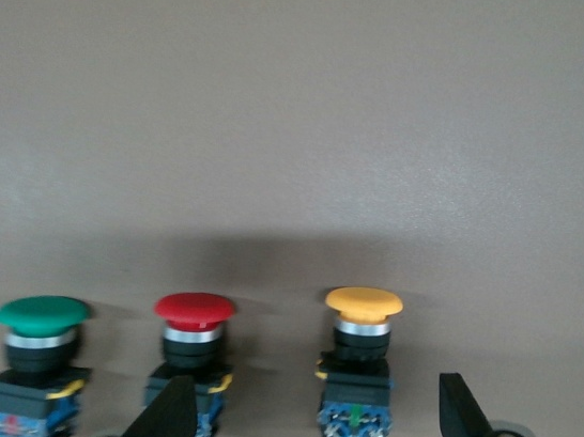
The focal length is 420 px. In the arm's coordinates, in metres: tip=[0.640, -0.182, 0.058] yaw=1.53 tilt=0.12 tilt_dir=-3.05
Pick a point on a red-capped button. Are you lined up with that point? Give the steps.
Red-capped button: at (194, 367)
Going straight down, the gripper lands at: (326, 337)
Error right in the image ≈ -0.067 m
Error up in the image ≈ -0.009 m
Image right, in the arm's axes = (cos(yaw), sin(yaw)) = (cos(1.53), sin(1.53)) = (0.041, 0.999)
Image up, in the arm's axes = (-sin(yaw), cos(yaw)) = (-0.999, 0.041)
Move = error right * image right + error up * image up = -0.067 * (0.041, 0.999) + (-0.009) * (-0.999, 0.041) = (0.006, -0.067) m
Target = tip + move = (0.640, -0.182) + (0.006, -0.067) = (0.646, -0.249) m
Length of the move = sqrt(0.006^2 + (-0.067)^2) = 0.067 m
Lined up (within 0.02 m)? 0.067 >= 0.02, so no
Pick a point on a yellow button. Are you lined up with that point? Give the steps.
Yellow button: at (363, 370)
Going straight down, the gripper lands at: (326, 337)
Error right in the image ≈ 0.019 m
Error up in the image ≈ -0.010 m
Image right, in the arm's axes = (cos(yaw), sin(yaw)) = (cos(1.53), sin(1.53)) = (0.041, 0.999)
Image up, in the arm's axes = (-sin(yaw), cos(yaw)) = (-0.999, 0.041)
Move = error right * image right + error up * image up = 0.019 * (0.041, 0.999) + (-0.010) * (-0.999, 0.041) = (0.011, 0.019) m
Target = tip + move = (0.640, -0.182) + (0.011, 0.019) = (0.651, -0.163) m
Length of the move = sqrt(0.011^2 + 0.019^2) = 0.022 m
Lined up (within 0.02 m)? 0.022 >= 0.02, so no
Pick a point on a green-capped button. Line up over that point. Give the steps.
Green-capped button: at (40, 371)
Going straight down, the gripper lands at: (326, 337)
Error right in the image ≈ -0.149 m
Error up in the image ≈ -0.011 m
Image right, in the arm's axes = (cos(yaw), sin(yaw)) = (cos(1.53), sin(1.53)) = (0.041, 0.999)
Image up, in the arm's axes = (-sin(yaw), cos(yaw)) = (-0.999, 0.041)
Move = error right * image right + error up * image up = -0.149 * (0.041, 0.999) + (-0.011) * (-0.999, 0.041) = (0.005, -0.149) m
Target = tip + move = (0.640, -0.182) + (0.005, -0.149) = (0.645, -0.331) m
Length of the move = sqrt(0.005^2 + (-0.149)^2) = 0.149 m
Lined up to begin with (within 0.02 m)? 0.149 >= 0.02, so no
